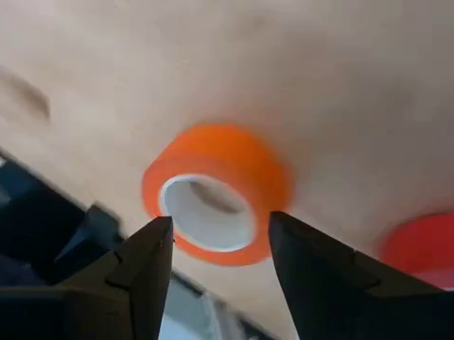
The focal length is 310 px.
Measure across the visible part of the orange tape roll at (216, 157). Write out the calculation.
True size ≈ 6.1 cm
Edges: (192, 255), (237, 127)
Size in the image = √((237 - 192)² + (255 - 127)²) = 136 px
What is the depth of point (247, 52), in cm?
10.5
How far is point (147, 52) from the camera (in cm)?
12.6
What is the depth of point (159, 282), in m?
0.08
